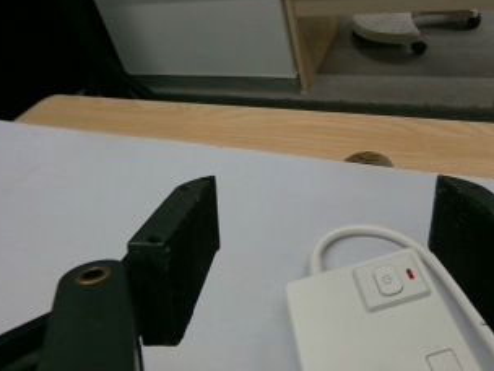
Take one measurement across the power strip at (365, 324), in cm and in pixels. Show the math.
Actual span ≈ 8.3 cm
Edge pixels: (297, 339), (446, 308)
Span in pixels = √((446 − 297)² + (339 − 308)²) = 152 px
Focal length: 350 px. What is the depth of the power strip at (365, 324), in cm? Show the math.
Distance = focal length × actual span / span in pixels = 350 × 8.3 / 152 = 19.1 cm
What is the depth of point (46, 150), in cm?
42.8
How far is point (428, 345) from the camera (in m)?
0.179
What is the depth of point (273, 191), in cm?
31.1
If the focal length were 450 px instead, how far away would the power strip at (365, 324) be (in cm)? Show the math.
Distance = focal length × actual span / span in pixels = 450 × 8.3 / 152 = 24.6 cm
